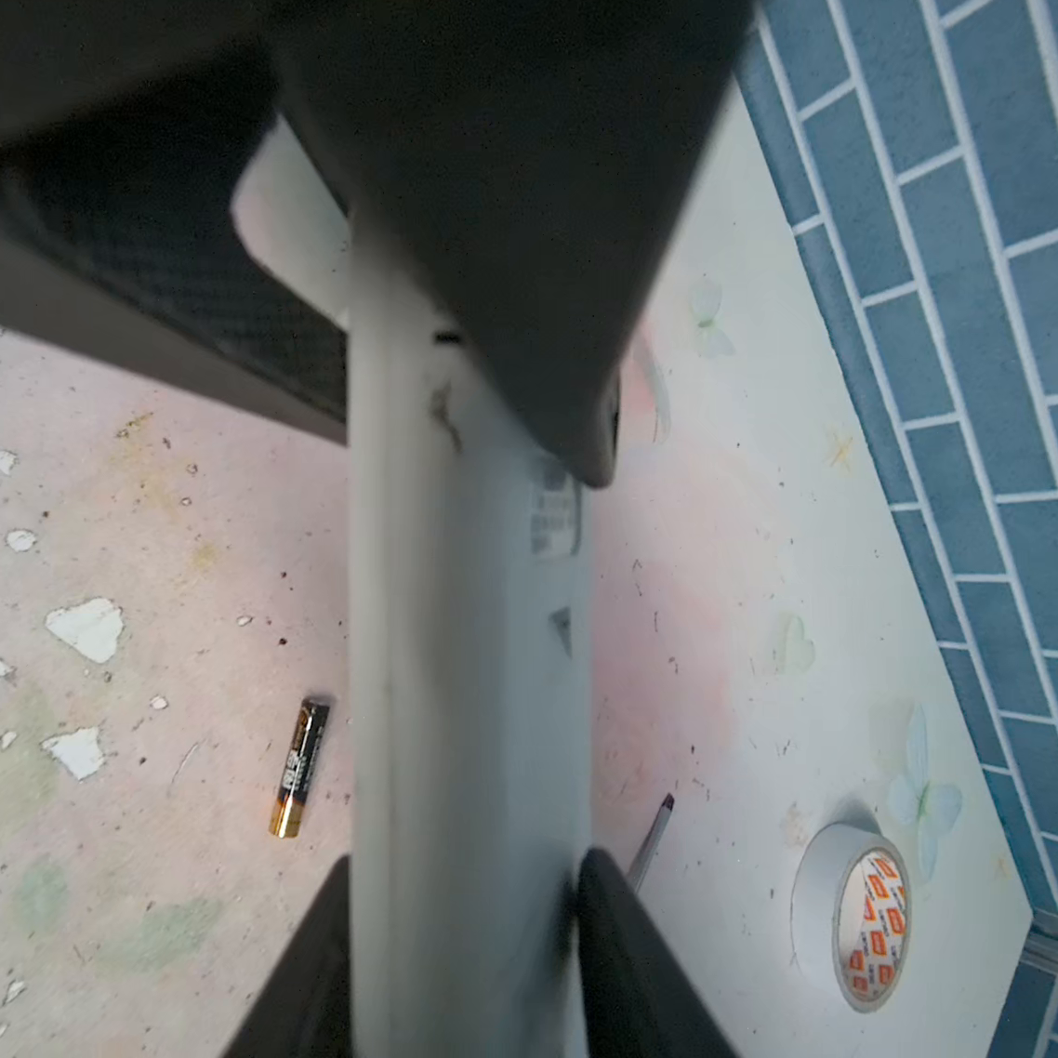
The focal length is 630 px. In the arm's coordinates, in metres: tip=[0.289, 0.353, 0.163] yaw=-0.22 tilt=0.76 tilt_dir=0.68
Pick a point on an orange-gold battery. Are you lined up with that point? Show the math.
Orange-gold battery: at (310, 722)
Going straight down, the gripper lands at: (243, 722)
Offset right in the picture: about 0.023 m
Offset up in the picture: about -0.001 m
Picture right, in the arm's axes = (cos(yaw), sin(yaw)) = (cos(-0.22), sin(-0.22)) = (0.976, -0.218)
Picture up, in the arm's axes = (-sin(yaw), cos(yaw)) = (0.218, 0.976)
Move = offset right * picture right + offset up * picture up = 0.023 * (0.976, -0.218) + (-0.001) * (0.218, 0.976) = (0.022, -0.006) m
New position = tip + move = (0.289, 0.353) + (0.022, -0.006) = (0.311, 0.347) m
Distance to move = sqrt(0.022^2 + (-0.006)^2) = 0.023 m
Lined up (within 0.02 m)? 0.023 >= 0.02, so no
